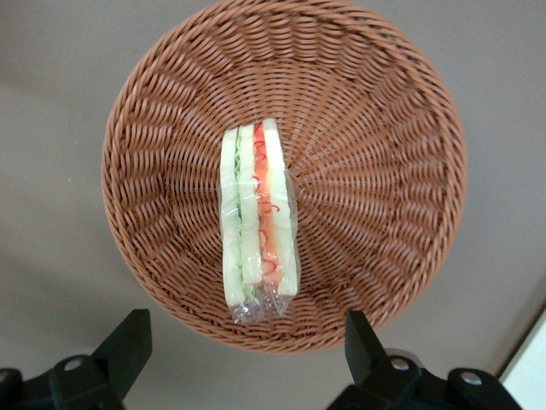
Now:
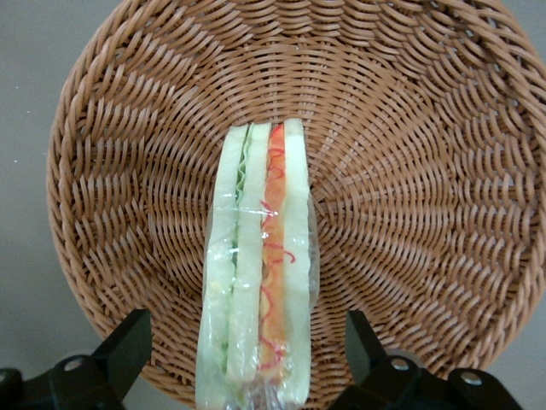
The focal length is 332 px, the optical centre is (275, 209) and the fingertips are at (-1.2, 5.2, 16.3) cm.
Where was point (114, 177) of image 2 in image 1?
[146, 179]
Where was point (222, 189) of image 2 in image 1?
[225, 172]
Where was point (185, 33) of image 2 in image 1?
[186, 70]
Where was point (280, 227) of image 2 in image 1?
[267, 190]
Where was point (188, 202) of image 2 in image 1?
[202, 191]
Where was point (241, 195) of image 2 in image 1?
[239, 174]
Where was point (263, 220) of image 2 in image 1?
[255, 188]
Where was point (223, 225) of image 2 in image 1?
[229, 194]
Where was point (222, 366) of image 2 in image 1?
[240, 277]
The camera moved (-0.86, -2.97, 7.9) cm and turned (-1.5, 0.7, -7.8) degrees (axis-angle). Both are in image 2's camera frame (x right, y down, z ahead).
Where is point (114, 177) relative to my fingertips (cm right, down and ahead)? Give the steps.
Same point in image 1: (146, 179)
Lens distortion: small
Without the rotation = (146, 179) rotated by (1.5, -0.7, 7.8) degrees = (147, 152)
Parallax in x = 147 - 114 = 33 px
Pixels from centre = 147 - 275 = -128 px
Depth = (focal length * move right - pixels from centre * move ahead) / parallax = (332 * (-0.86) - (-128) * 7.9) / 33 = (-285.52 - (-1011.2)) / 33 = 725.68 / 33 = 22.0 cm
Right of the camera = (x - centre x) * depth / focal length = (114 - 275) * 22.0 / 332 = -10.7 cm
Down from the camera = (y - centre y) * depth / focal length = (177 - 209) * 22.0 / 332 = -2.1 cm
Offset = (right, down, depth) - fingertips = (-10.7, -2.1, 22.0) - (-1.2, 5.2, 16.3) = (-9.5, -7.3, 5.7) cm
Would the fingertips close on that exact spot? no
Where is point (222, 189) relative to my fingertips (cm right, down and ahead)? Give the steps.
Same point in image 1: (225, 172)
Lens distortion: small
Without the rotation = (225, 172) rotated by (1.5, -0.7, 7.8) degrees = (227, 156)
Parallax in y = 156 - 189 = -33 px
Pixels from centre = 156 - 209 = -53 px
Depth = (focal length * move down - pixels from centre * move ahead) / parallax = (332 * (-2.97) - (-53) * 7.9) / (-33) = (-986.04 - (-418.7)) / (-33) = -567.34 / (-33) = 17.2 cm
Right of the camera = (x - centre x) * depth / focal length = (222 - 275) * 17.2 / 332 = -2.7 cm
Down from the camera = (y - centre y) * depth / focal length = (189 - 209) * 17.2 / 332 = -1.0 cm
Offset = (right, down, depth) - fingertips = (-2.7, -1.0, 17.2) - (-1.2, 5.2, 16.3) = (-1.5, -6.2, 0.9) cm
Would the fingertips close on that exact spot? no
